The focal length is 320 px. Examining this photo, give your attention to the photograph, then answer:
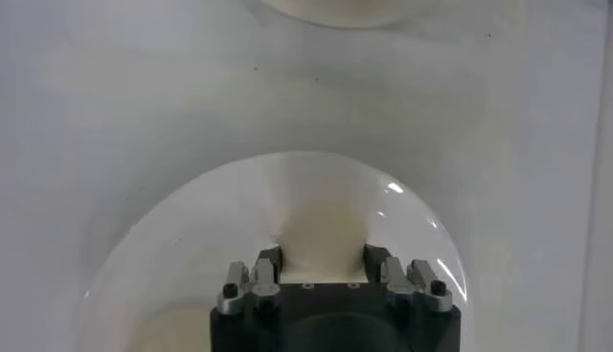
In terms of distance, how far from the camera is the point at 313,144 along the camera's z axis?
259 millimetres

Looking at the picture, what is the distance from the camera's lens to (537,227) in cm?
31.5

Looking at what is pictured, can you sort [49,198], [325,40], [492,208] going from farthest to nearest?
1. [492,208]
2. [325,40]
3. [49,198]

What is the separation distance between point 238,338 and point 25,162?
0.655ft

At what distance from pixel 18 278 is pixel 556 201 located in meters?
0.467

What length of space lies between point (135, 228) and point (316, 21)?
20.6cm

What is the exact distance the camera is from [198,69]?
0.779 ft

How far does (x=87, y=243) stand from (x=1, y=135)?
3.54 inches

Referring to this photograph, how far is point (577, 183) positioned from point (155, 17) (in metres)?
0.422

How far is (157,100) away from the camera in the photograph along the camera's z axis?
231 mm

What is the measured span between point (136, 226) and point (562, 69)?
41.7 cm

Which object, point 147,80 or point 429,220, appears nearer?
point 147,80

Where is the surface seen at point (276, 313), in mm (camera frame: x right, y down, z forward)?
(-15, 59, 142)

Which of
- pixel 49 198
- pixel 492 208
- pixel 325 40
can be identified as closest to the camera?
pixel 49 198

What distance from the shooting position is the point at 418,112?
28.1cm

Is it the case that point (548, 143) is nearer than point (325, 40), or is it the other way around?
point (325, 40)

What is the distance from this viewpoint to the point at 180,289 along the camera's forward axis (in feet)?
0.761

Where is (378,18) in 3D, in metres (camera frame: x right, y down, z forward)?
(0.059, -0.138, 0.264)

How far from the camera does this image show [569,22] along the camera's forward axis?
0.319m

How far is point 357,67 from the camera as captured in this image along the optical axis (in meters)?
0.267

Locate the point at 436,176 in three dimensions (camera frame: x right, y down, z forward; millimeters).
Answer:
(116, -5, 286)

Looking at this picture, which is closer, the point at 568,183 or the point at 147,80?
the point at 147,80

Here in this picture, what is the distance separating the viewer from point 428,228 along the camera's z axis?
264 mm
